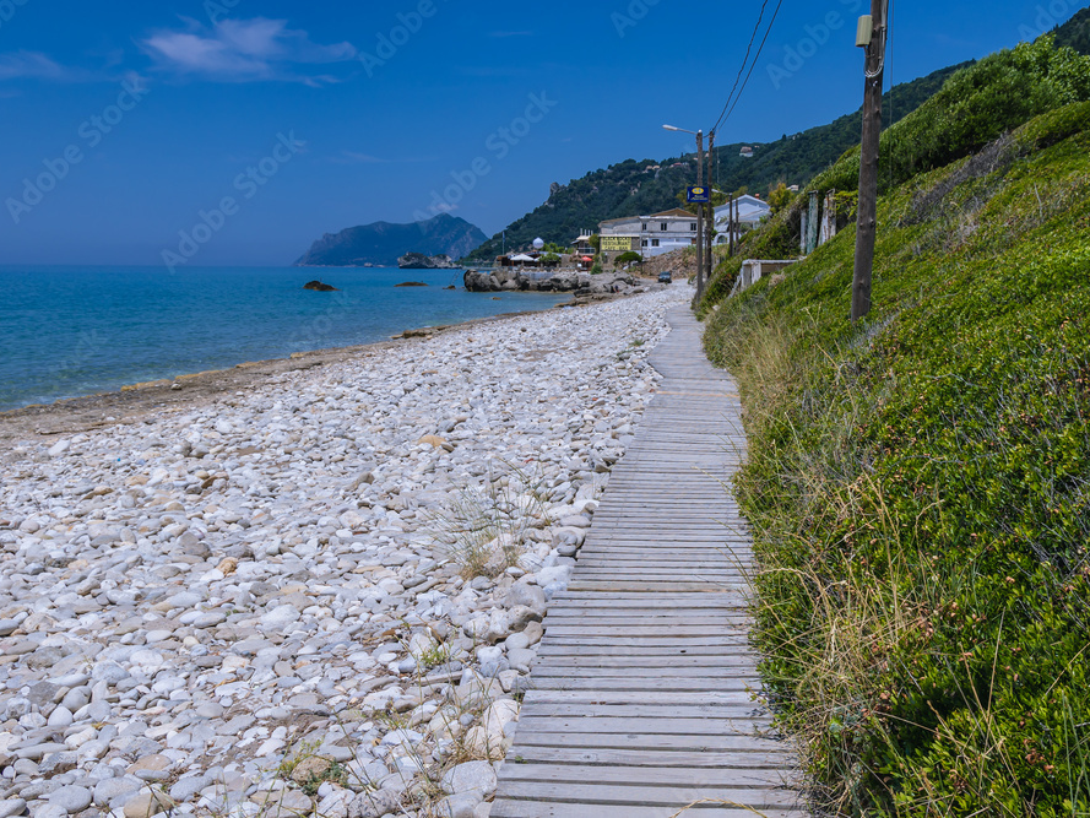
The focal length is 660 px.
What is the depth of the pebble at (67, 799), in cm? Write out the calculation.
Edge pixels: (48, 798), (92, 798)
Physical size ≈ 21.0 cm
Apparent size = 92 − 48 = 44 px
Distance = focal length × physical size / apparent size = 660 × 21.0 / 44 = 315.0 cm
